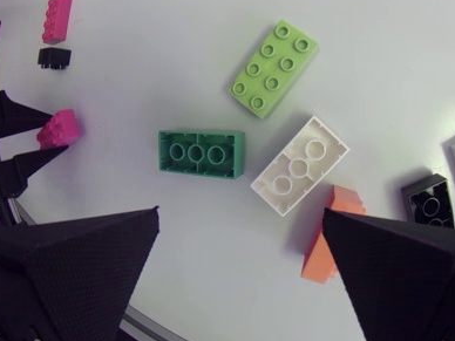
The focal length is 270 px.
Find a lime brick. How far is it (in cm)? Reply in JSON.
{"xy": [276, 63], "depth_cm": 16.8}
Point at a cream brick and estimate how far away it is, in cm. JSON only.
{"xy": [299, 166], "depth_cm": 16.9}
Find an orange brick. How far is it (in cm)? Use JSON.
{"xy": [320, 263], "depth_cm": 16.0}
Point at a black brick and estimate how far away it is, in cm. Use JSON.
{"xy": [428, 198], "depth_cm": 14.3}
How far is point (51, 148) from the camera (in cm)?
22.2
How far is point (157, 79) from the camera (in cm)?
21.8
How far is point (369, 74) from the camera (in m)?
0.17
